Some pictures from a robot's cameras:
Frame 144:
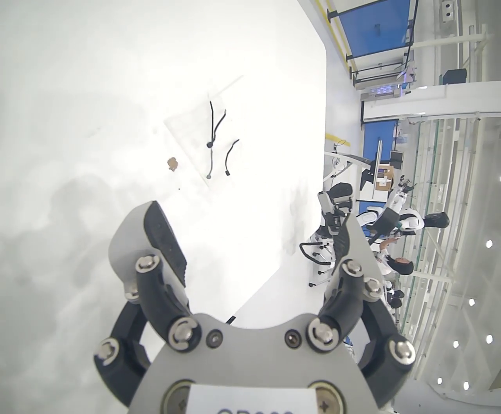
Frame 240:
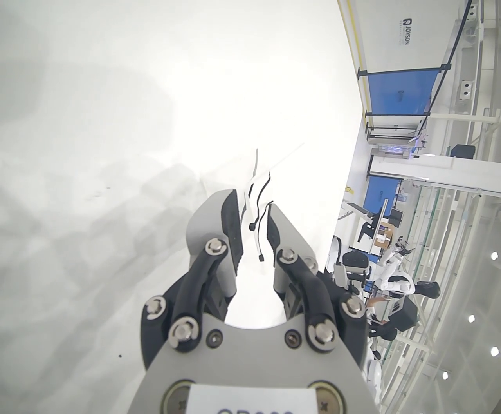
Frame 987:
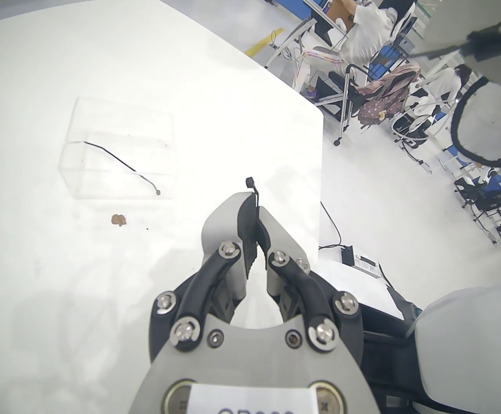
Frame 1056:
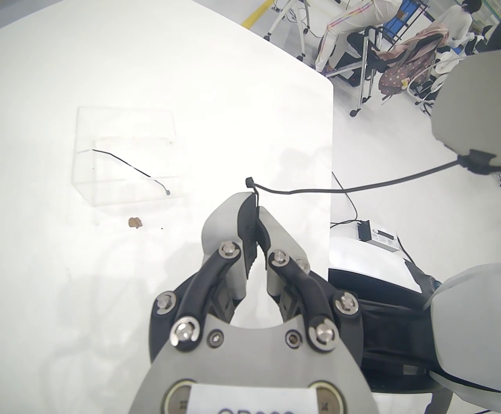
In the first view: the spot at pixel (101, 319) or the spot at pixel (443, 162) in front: The spot at pixel (101, 319)
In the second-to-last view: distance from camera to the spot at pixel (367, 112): 192 centimeters
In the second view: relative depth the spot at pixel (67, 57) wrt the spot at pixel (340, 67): -26 centimeters
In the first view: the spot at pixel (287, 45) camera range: 37 centimeters
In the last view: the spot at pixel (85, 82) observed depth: 24 centimeters
